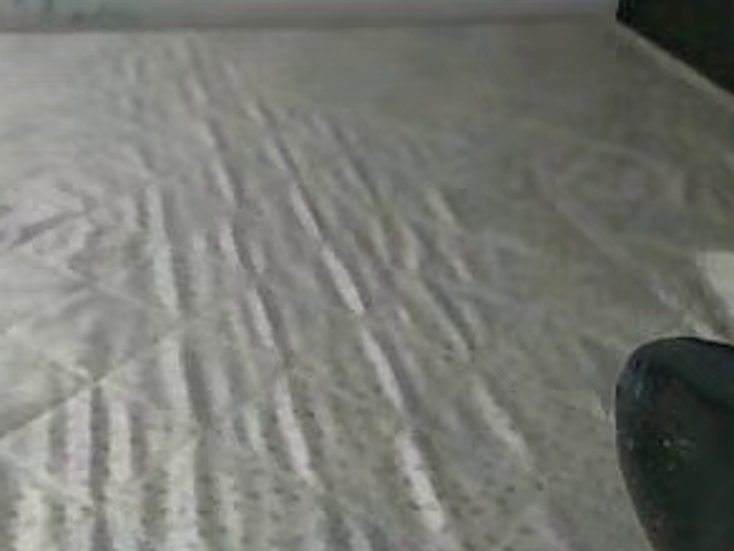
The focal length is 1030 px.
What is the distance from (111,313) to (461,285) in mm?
293

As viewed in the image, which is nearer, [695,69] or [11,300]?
[11,300]

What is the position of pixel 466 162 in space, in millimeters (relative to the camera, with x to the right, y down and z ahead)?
(99, -118, 1095)

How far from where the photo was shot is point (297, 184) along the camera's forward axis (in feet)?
3.324

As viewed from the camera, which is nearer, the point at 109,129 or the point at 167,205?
the point at 167,205

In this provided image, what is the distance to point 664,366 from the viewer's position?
0.331 feet

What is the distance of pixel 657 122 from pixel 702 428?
1192mm

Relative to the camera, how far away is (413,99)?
48.80 inches

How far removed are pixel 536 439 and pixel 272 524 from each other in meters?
0.202

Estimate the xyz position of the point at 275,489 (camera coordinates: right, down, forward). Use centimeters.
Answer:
(-5.9, 13.4, 63.6)

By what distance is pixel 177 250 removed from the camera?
0.879m

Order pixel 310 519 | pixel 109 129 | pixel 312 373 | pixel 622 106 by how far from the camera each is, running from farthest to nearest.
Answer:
pixel 622 106 > pixel 109 129 > pixel 312 373 > pixel 310 519

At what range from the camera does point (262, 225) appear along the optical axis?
93.4 centimetres

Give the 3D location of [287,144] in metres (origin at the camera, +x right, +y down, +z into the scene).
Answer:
(-0.089, -0.140, 1.096)

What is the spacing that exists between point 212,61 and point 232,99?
129mm

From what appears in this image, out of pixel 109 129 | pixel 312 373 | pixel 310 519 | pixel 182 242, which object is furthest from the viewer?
pixel 109 129

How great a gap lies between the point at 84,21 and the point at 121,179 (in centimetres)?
49.2

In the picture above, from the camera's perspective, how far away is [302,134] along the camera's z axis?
111.9 cm

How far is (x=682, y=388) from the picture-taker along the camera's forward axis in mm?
97

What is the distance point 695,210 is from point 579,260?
0.590ft

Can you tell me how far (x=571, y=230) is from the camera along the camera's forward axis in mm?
987

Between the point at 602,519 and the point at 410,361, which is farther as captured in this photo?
the point at 410,361

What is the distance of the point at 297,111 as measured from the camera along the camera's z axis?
1.175 m
